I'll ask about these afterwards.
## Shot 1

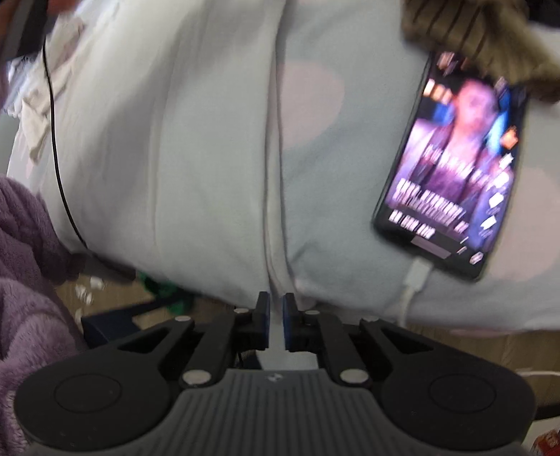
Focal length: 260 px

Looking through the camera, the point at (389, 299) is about 140 mm away.
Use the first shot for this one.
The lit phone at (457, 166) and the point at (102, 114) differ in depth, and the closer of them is the lit phone at (457, 166).
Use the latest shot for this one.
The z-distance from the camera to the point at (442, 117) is 121 mm.
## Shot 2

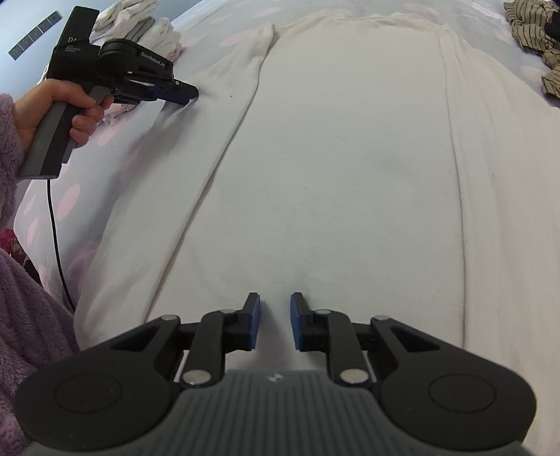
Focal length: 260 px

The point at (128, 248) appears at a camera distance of 224 mm.
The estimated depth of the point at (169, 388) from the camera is 49 mm.
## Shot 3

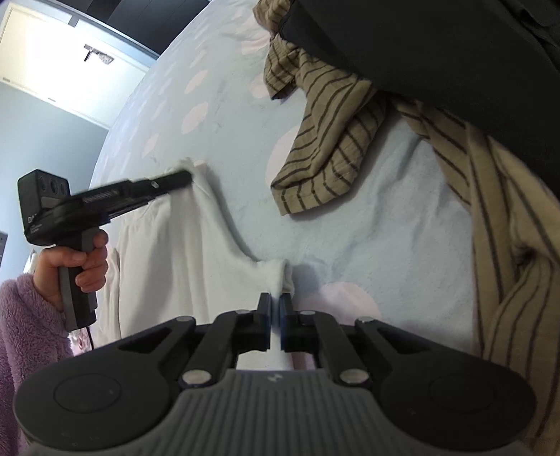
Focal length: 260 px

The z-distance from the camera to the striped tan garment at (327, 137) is 167 mm.
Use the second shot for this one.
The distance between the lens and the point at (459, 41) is 236 mm.
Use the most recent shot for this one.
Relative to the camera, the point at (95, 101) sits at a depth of 1996 mm.
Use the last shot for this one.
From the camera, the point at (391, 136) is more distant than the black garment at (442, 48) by 86 mm.
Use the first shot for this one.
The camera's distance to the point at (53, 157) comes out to 316 mm.
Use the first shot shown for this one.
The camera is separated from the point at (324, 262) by 151 mm.
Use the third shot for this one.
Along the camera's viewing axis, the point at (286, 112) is 252 mm out.
